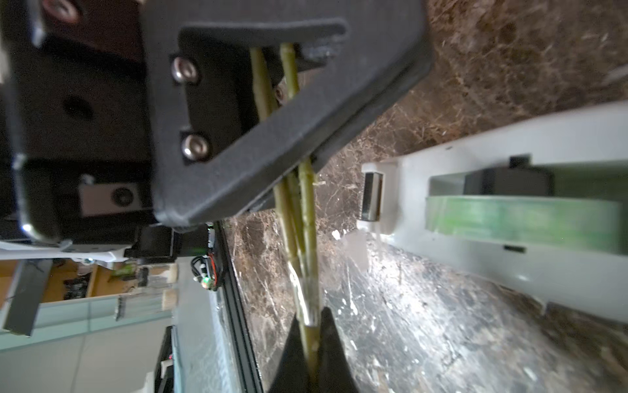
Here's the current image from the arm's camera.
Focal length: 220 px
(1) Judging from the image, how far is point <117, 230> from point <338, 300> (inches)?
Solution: 6.5 in
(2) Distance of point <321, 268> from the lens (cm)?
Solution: 21.1 cm
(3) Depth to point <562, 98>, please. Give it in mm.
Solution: 99 mm
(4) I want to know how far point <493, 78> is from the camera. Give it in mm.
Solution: 119 mm
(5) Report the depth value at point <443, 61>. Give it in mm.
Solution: 141 mm
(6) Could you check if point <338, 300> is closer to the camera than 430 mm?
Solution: Yes
